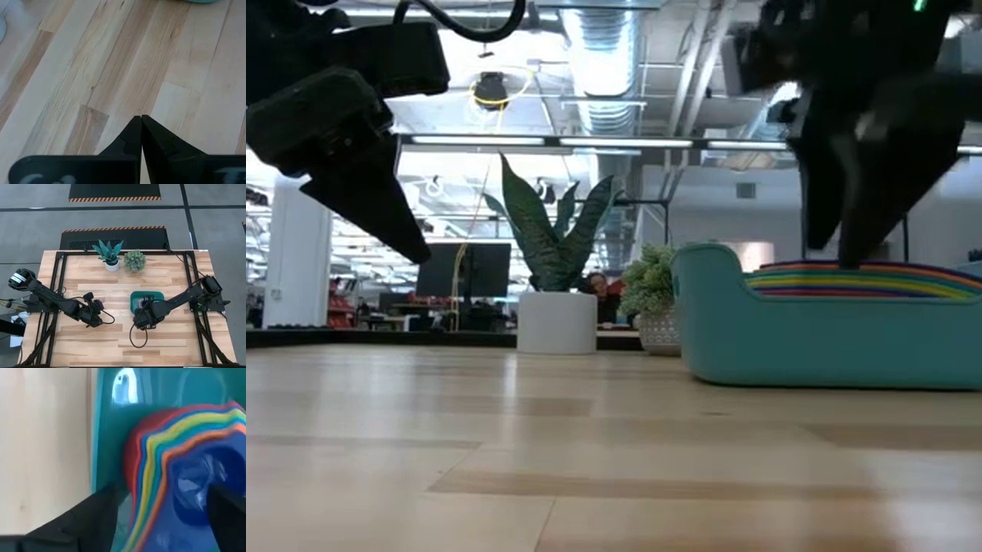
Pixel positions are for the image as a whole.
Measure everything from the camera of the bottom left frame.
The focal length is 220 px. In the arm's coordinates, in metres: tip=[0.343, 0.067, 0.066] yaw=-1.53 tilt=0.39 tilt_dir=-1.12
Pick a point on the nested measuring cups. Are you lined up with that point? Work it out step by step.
Nested measuring cups: pixel (195, 461)
Going straight down, the gripper lands at: (162, 489)
Error right in the image ≈ 0.017 m
Error up in the image ≈ 0.014 m
Image right, in the arm's axes = (cos(yaw), sin(yaw)) = (cos(-1.53), sin(-1.53)) = (0.041, -0.999)
Image up, in the arm's axes = (-sin(yaw), cos(yaw)) = (0.999, 0.041)
Move = error right · image right + error up · image up = 0.017 · (0.041, -0.999) + 0.014 · (0.999, 0.041) = (0.015, -0.016) m
Goal = tip + move = (0.343, 0.067) + (0.015, -0.016) = (0.358, 0.051) m
Distance to move = √(0.015² + (-0.016)²) = 0.022 m
Lined up (within 0.02 m)? 0.022 ≥ 0.02, so no
